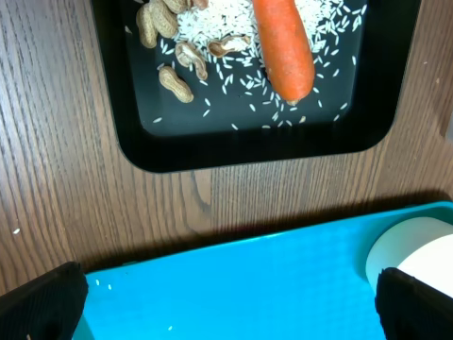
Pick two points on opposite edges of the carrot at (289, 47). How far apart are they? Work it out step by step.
Actual span ≈ 2.9 cm
Endpoints: (262, 53), (308, 44)
Span in the image = √((308 - 262)² + (53 - 44)²) = 47 px
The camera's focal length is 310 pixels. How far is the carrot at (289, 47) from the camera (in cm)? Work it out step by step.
Depth = focal length · actual span / span in the image = 310 · 2.9 / 47 = 19.1 cm
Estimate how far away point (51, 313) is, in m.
0.078
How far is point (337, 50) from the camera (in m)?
0.222
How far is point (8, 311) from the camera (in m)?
0.064
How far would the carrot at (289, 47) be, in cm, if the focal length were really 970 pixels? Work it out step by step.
Depth = focal length · actual span / span in the image = 970 · 2.9 / 47 = 59.9 cm
